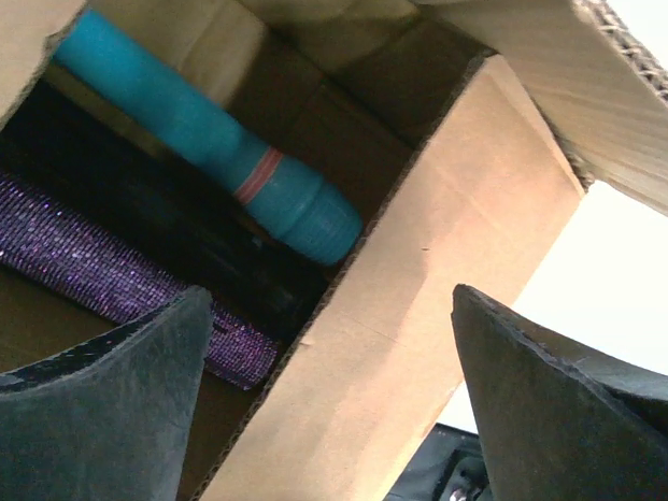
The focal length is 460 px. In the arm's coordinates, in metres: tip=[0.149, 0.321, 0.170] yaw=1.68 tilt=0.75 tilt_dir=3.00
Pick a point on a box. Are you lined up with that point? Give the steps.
Box: pixel (451, 134)
Where the gripper would land, going straight down: (331, 297)
Gap right in the image ≈ 0.038 m
Gap up in the image ≈ 0.052 m
Image right, in the arm's axes = (cos(yaw), sin(yaw)) = (cos(1.68), sin(1.68)) = (-0.109, 0.994)
Image up, in the arm's axes = (-sin(yaw), cos(yaw)) = (-0.994, -0.109)
Move = gap right * image right + gap up * image up = 0.038 * (-0.109, 0.994) + 0.052 * (-0.994, -0.109) = (-0.056, 0.032) m
Target = tip + move = (0.149, 0.321) + (-0.056, 0.032) = (0.093, 0.353) m
Length of the move = sqrt((-0.056)^2 + 0.032^2) = 0.064 m
Lined up (within 0.02 m)? 0.064 >= 0.02, so no
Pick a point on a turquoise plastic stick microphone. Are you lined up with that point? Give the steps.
Turquoise plastic stick microphone: pixel (296, 204)
Where the gripper would land, going straight down: (331, 297)
Gap right in the image ≈ 0.004 m
Gap up in the image ≈ 0.023 m
Image right, in the arm's axes = (cos(yaw), sin(yaw)) = (cos(1.68), sin(1.68)) = (-0.109, 0.994)
Image up, in the arm's axes = (-sin(yaw), cos(yaw)) = (-0.994, -0.109)
Move = gap right * image right + gap up * image up = 0.004 * (-0.109, 0.994) + 0.023 * (-0.994, -0.109) = (-0.023, 0.001) m
Target = tip + move = (0.149, 0.321) + (-0.023, 0.001) = (0.126, 0.322) m
Length of the move = sqrt((-0.023)^2 + 0.001^2) = 0.023 m
Lined up (within 0.02 m)? 0.023 >= 0.02, so no
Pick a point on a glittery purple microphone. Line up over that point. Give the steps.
Glittery purple microphone: pixel (4, 216)
Where the gripper would land, going straight down: (331, 297)
Gap right in the image ≈ -0.131 m
Gap up in the image ≈ 0.020 m
Image right, in the arm's axes = (cos(yaw), sin(yaw)) = (cos(1.68), sin(1.68)) = (-0.109, 0.994)
Image up, in the arm's axes = (-sin(yaw), cos(yaw)) = (-0.994, -0.109)
Move = gap right * image right + gap up * image up = -0.131 * (-0.109, 0.994) + 0.020 * (-0.994, -0.109) = (-0.006, -0.132) m
Target = tip + move = (0.149, 0.321) + (-0.006, -0.132) = (0.143, 0.189) m
Length of the move = sqrt((-0.006)^2 + (-0.132)^2) = 0.132 m
Already lined up (within 0.02 m)? 0.132 >= 0.02, so no
